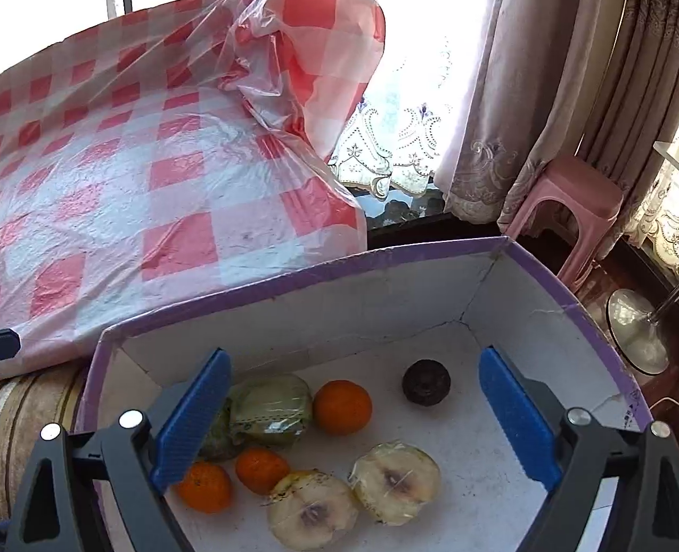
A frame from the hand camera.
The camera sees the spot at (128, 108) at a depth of 410mm.
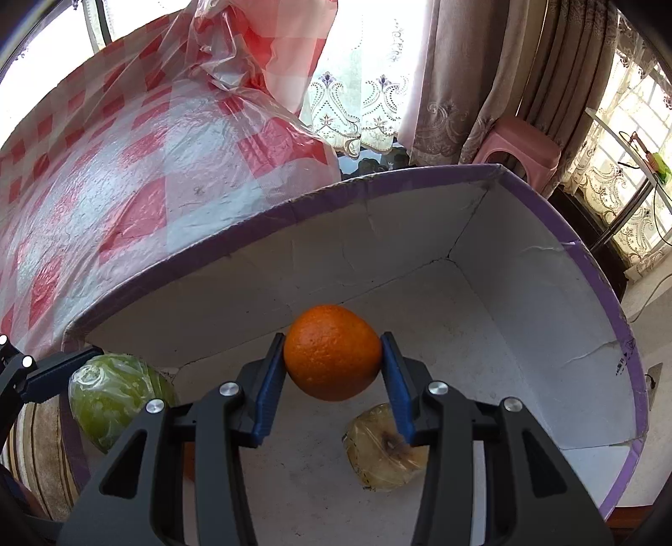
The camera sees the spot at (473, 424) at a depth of 63mm.
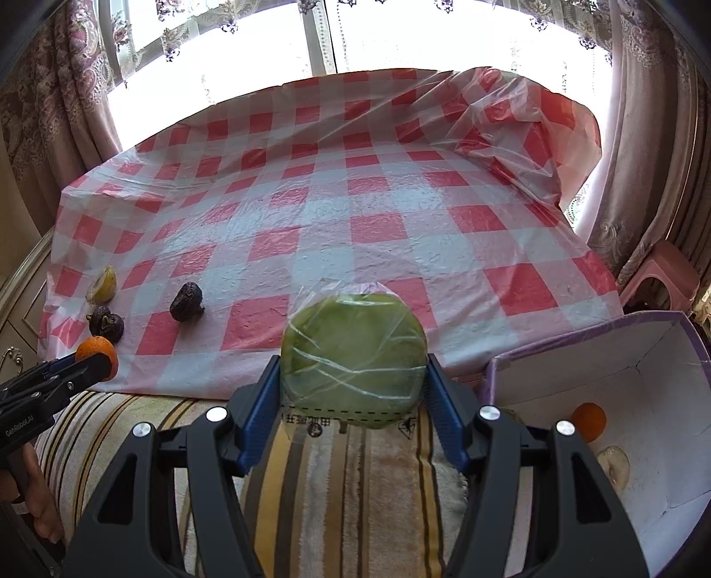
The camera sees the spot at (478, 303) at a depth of 201mm.
